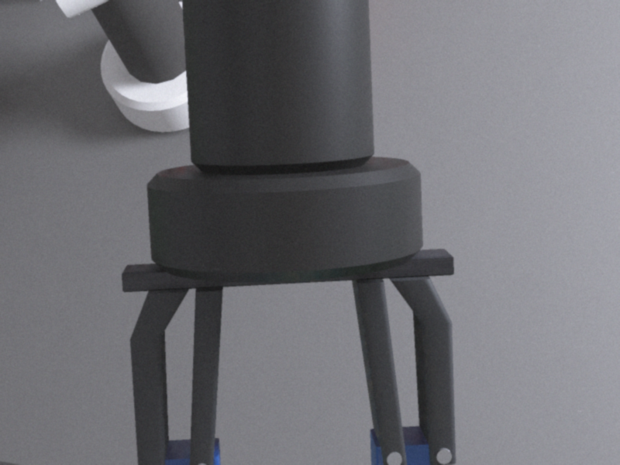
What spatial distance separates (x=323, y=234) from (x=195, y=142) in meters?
0.051

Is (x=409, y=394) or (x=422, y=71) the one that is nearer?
(x=409, y=394)

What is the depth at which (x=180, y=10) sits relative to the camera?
807 millimetres

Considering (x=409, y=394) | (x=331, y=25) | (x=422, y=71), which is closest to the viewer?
(x=331, y=25)

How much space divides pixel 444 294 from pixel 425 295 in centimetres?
39.2

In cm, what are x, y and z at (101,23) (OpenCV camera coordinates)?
(-13.0, -13.1, 78.8)

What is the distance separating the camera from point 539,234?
765 millimetres

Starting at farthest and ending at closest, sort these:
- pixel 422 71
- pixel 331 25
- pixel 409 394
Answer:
pixel 422 71, pixel 409 394, pixel 331 25

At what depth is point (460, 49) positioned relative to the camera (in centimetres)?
83.7

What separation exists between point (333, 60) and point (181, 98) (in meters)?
0.486

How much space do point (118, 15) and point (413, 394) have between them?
11.41 inches

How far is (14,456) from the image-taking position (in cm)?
77.1

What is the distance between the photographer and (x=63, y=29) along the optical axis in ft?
3.012

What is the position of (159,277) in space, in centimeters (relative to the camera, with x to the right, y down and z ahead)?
(-4.4, 1.3, 37.1)

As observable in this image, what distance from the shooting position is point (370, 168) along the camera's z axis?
14.09 inches

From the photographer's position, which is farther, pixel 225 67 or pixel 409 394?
pixel 409 394

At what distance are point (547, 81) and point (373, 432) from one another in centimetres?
46.6

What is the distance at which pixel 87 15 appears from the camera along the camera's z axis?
3.016 ft

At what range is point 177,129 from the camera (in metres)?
0.849

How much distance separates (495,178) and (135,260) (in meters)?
0.237

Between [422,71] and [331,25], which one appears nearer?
[331,25]

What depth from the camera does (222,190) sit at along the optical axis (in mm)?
340

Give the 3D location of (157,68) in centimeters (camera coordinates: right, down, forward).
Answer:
(-9.9, -10.7, 81.9)
